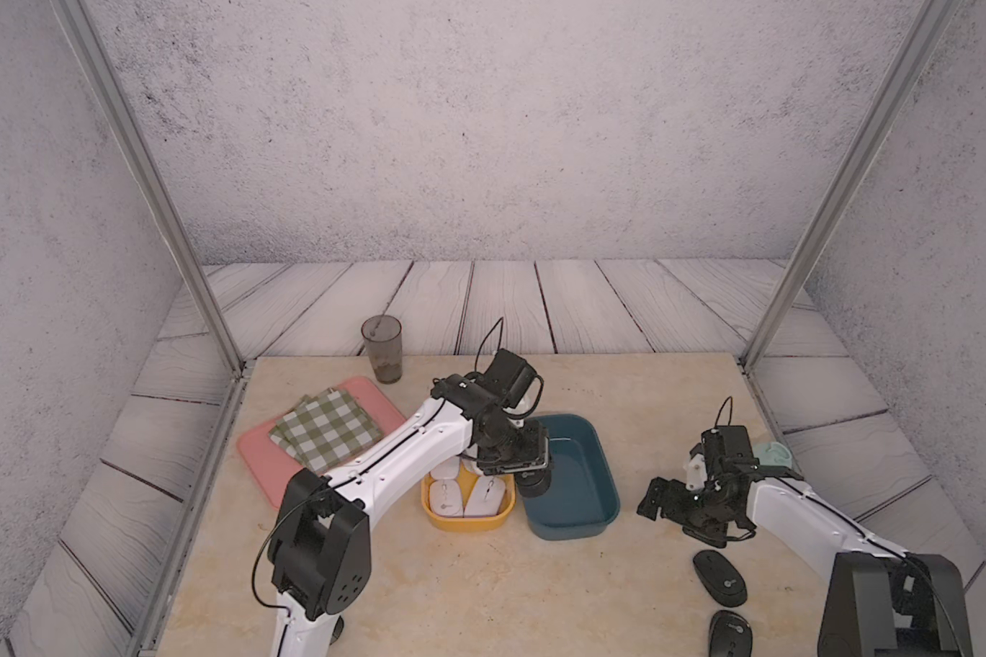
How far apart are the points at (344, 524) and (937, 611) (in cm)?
50.6
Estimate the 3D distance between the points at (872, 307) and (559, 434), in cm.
55.8
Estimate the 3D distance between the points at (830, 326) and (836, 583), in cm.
71.6
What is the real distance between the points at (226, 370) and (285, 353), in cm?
14.1
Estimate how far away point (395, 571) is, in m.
0.923
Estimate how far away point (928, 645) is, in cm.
45.4
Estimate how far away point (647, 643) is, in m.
0.839
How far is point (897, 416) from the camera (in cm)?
85.8
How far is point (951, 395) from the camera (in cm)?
76.2
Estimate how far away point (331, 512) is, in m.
0.556
